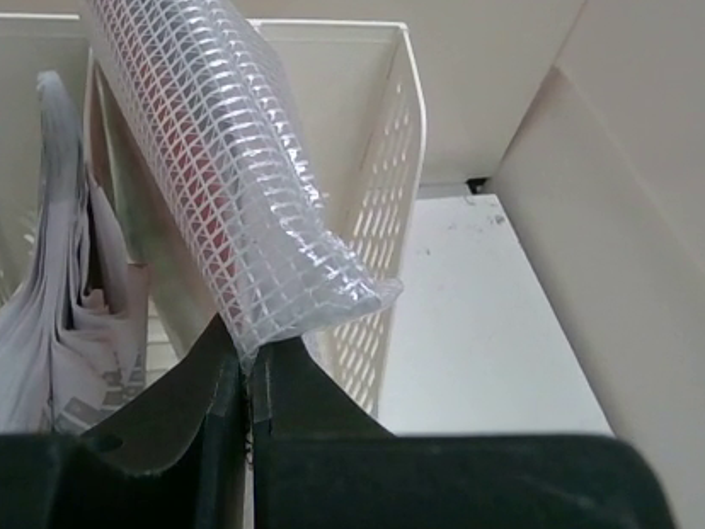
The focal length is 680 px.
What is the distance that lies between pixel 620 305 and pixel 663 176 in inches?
4.29

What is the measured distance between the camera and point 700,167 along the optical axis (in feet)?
1.500

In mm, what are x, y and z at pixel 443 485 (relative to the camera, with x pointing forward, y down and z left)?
(33, 10, -4)

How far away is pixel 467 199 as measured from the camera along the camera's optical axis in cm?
67.4

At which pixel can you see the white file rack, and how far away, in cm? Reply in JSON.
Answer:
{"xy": [389, 153], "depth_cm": 38.0}

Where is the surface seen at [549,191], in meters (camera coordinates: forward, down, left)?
(0.617, -0.066, -0.174)

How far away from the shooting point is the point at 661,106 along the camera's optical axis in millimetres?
483

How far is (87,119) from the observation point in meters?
0.273

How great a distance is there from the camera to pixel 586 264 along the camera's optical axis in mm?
577

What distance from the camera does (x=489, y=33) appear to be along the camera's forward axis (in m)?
0.544

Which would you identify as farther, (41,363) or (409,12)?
(409,12)

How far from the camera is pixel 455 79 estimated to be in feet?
1.893

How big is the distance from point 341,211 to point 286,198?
1.129ft

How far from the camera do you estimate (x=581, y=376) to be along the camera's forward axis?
0.578 m

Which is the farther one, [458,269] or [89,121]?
[458,269]

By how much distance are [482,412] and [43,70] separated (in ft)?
1.308

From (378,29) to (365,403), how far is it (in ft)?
0.755

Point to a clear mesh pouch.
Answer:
[184, 85]

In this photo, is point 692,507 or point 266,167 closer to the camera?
point 266,167
